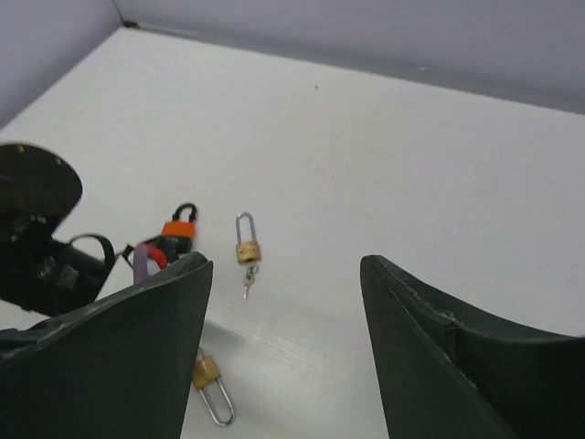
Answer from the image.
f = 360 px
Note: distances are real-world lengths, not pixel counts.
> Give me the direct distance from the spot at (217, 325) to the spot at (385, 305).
Somewhere around 35.6 centimeters.
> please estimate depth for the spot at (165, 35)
About 80.8 centimeters.
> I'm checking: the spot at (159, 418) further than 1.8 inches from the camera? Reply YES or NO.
YES.
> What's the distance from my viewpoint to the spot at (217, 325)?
It's 43.2 centimeters away.
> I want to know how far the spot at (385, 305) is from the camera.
About 11.2 centimeters.
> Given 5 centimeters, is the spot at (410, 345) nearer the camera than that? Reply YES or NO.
NO.
